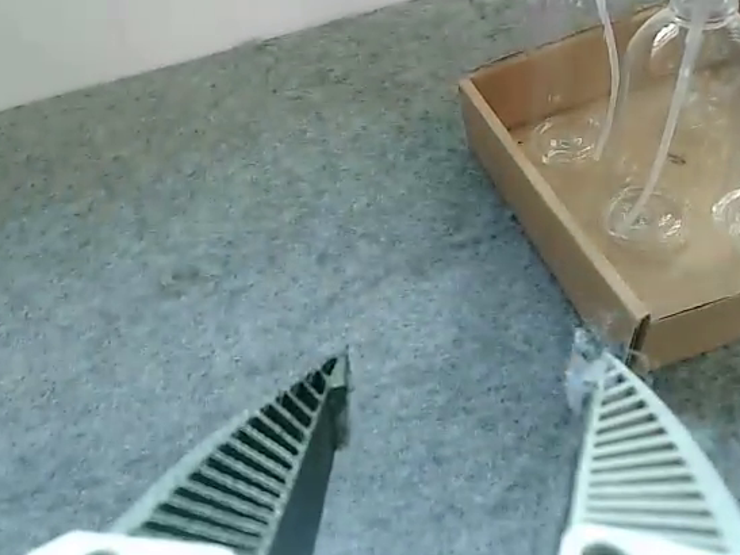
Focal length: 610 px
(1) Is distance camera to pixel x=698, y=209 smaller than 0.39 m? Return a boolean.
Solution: True
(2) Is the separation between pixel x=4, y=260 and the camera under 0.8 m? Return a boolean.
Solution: True
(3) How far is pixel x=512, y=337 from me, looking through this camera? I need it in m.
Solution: Roughly 0.25 m
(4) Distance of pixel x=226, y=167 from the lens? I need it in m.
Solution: Roughly 0.34 m
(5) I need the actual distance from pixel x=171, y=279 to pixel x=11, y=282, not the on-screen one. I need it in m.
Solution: Roughly 0.09 m
